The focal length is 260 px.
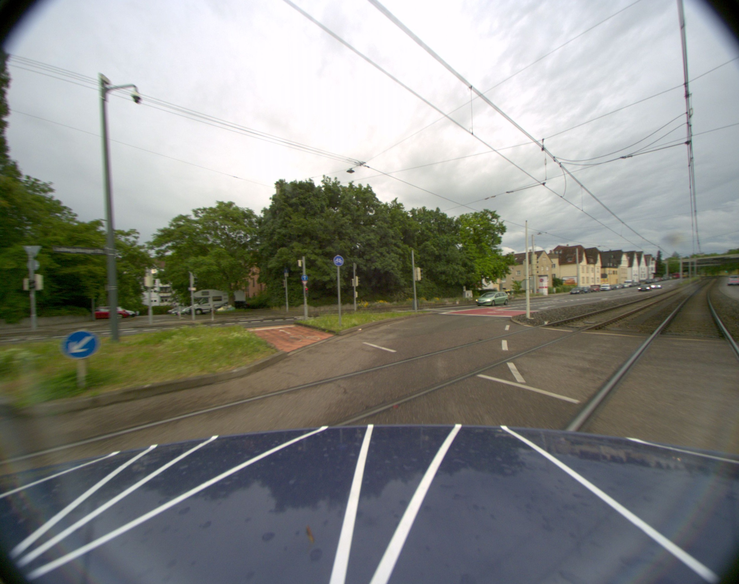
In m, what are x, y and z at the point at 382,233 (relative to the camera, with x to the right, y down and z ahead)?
(1.09, -6.05, 25.55)

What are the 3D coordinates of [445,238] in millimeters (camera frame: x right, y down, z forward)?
(10237, -7675, 35637)

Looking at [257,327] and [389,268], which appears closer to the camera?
[257,327]

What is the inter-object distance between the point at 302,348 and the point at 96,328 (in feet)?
52.4

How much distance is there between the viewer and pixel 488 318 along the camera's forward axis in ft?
44.2

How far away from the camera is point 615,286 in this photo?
76097 mm

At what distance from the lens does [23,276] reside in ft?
48.4

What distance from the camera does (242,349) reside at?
6.52 meters

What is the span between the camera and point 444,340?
805 centimetres

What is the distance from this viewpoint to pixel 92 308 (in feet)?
73.0

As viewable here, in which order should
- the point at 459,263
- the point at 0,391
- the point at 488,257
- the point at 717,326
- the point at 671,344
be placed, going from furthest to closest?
the point at 488,257 → the point at 459,263 → the point at 717,326 → the point at 671,344 → the point at 0,391

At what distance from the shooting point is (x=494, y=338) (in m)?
8.47

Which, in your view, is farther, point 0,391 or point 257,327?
point 257,327

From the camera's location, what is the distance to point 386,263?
24426mm

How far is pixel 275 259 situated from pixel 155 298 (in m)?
73.5

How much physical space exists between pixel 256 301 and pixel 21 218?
21289 mm

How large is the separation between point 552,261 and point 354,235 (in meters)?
68.7

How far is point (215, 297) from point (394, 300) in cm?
2250

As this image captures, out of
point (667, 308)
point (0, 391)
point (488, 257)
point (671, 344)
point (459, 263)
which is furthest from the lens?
point (488, 257)

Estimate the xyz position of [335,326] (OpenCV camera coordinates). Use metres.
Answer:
(-1.55, 1.36, 11.29)

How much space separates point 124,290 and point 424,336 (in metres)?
38.7

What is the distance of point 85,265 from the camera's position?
18.9 m
